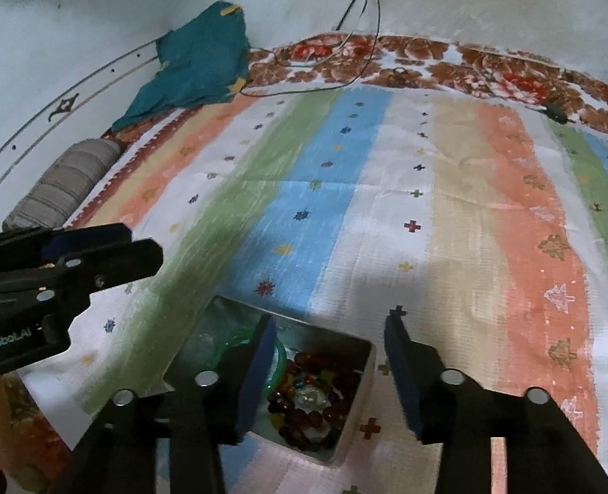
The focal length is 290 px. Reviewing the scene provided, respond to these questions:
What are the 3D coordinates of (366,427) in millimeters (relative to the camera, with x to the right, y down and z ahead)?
(46, 144, 198)

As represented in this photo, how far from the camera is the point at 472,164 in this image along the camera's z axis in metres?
0.390

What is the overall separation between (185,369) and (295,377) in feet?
0.312

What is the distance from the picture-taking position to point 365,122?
0.521m

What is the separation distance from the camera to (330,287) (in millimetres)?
303

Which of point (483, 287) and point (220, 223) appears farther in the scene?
point (220, 223)

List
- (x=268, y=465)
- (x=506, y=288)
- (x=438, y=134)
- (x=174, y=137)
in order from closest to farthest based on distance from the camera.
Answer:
1. (x=268, y=465)
2. (x=506, y=288)
3. (x=438, y=134)
4. (x=174, y=137)

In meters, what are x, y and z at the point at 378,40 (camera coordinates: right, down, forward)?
(0.224, -0.680, 0.771)

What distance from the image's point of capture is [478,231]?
306mm

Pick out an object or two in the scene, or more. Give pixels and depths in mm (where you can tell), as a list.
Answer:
- striped bolster (63, 189)
- box (360, 399): 174 mm

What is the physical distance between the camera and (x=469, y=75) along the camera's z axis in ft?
2.003

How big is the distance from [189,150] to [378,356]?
1.778 ft

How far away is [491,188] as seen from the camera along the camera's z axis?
34.7 centimetres

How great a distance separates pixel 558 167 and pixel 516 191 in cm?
15.7

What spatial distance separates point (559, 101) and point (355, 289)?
787 millimetres

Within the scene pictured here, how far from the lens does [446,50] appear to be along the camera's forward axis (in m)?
0.665

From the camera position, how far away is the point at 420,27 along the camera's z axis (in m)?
0.699

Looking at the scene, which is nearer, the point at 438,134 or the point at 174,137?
the point at 438,134
